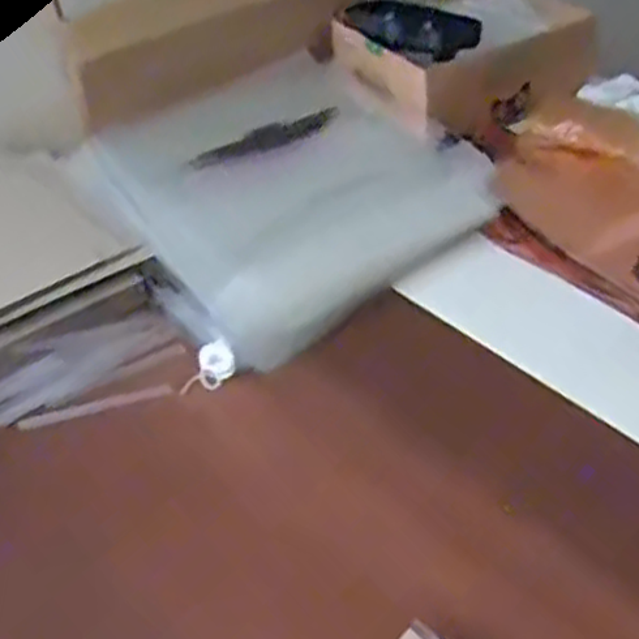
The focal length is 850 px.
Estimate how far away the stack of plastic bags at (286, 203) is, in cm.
57.8
